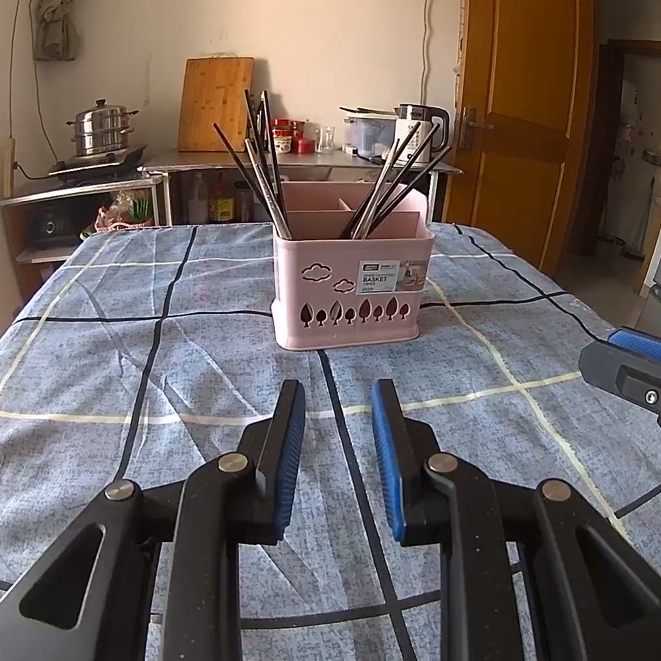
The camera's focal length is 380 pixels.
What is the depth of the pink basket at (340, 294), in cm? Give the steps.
Physical size ≈ 14.3 cm
Opposite edges: (275, 265), (427, 268)
Size in pixels = √((427 − 275)² + (268 − 265)²) = 152 px
Distance = focal length × physical size / size in pixels = 380 × 14.3 / 152 = 35.8 cm
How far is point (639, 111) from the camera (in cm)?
248.2
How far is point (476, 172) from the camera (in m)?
1.527
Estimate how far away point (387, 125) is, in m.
1.475
